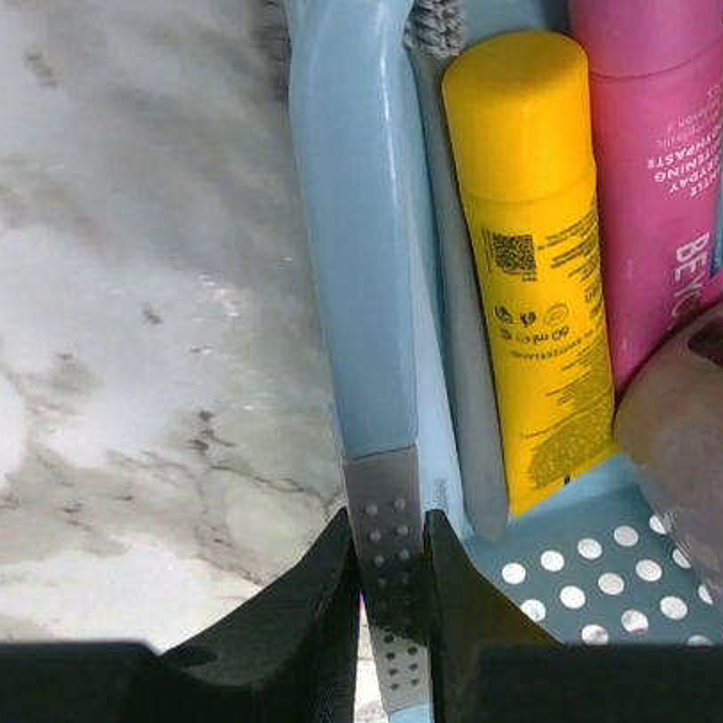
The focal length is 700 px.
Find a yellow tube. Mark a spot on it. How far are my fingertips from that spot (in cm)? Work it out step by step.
Where the fingertips would meet: at (394, 524), depth ≈ 14.9 cm
Yellow tube: at (517, 98), depth ≈ 13.5 cm
Ahead = object depth − fingertip depth = 13.5 − 14.9 = -1.4 cm
Right of the fingertips ≈ 2.4 cm
Down from the fingertips ≈ -8.5 cm
Distance = √(ahead² + right² + down²) = √((-1.4)² + 2.4² + (-8.5)²) = 8.9 cm
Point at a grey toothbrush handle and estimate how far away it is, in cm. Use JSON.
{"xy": [474, 390], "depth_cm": 19.7}
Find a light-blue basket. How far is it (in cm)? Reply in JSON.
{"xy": [592, 568], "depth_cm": 22.8}
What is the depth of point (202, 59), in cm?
13.6
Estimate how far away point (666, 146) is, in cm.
15.2
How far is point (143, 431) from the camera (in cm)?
18.4
